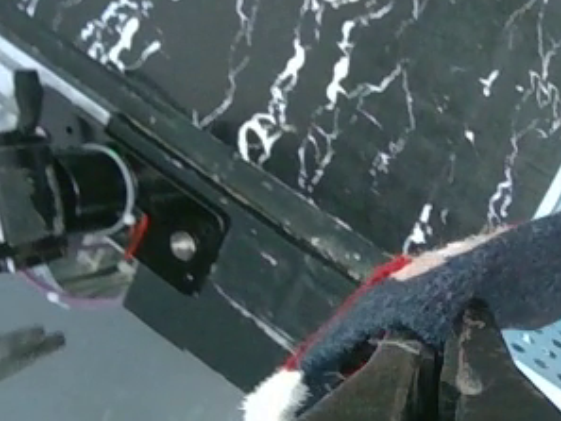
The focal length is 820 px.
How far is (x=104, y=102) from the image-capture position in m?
0.646

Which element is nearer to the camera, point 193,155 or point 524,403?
point 524,403

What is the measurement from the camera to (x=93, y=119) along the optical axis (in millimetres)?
649

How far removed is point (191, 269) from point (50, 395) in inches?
7.65

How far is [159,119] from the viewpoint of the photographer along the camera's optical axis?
0.625 metres

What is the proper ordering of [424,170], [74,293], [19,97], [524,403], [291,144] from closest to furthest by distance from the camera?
[524,403], [424,170], [291,144], [19,97], [74,293]

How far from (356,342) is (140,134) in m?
0.513

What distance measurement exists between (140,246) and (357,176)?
186 millimetres

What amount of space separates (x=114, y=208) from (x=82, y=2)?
158 millimetres

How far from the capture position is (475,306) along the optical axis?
13.1 cm

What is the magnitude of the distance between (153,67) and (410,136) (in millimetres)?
206

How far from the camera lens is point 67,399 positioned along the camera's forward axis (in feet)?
2.361

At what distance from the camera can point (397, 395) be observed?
9.3 centimetres

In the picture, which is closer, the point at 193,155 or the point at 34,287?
the point at 193,155

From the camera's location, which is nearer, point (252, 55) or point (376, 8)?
point (376, 8)

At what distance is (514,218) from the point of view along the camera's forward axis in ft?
1.592

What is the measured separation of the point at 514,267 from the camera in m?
0.135

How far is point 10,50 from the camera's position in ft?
2.291

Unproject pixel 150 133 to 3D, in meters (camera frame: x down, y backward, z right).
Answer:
(-0.055, -0.627, -0.088)

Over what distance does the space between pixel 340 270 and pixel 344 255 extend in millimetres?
12

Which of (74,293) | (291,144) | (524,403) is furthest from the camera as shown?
(74,293)

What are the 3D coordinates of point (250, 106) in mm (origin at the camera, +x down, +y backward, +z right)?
(-70, -580, -17)

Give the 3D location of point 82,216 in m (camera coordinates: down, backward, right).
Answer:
(0.004, -0.586, -0.124)
